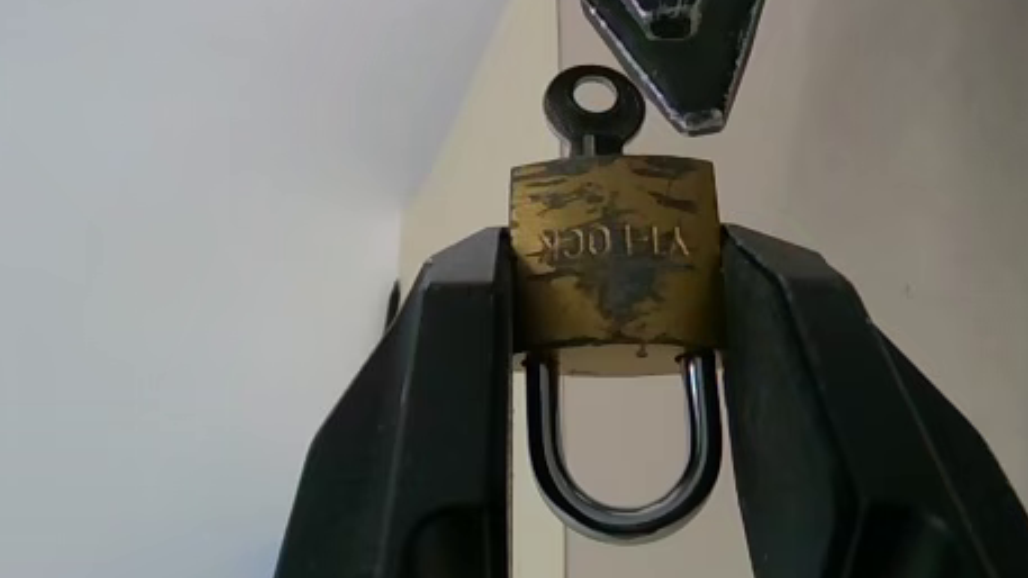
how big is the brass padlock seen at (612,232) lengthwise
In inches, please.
Roughly 1.4in.
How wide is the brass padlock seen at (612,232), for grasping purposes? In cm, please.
Maybe 2.3cm.
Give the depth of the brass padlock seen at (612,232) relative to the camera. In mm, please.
Somewhere near 95mm.
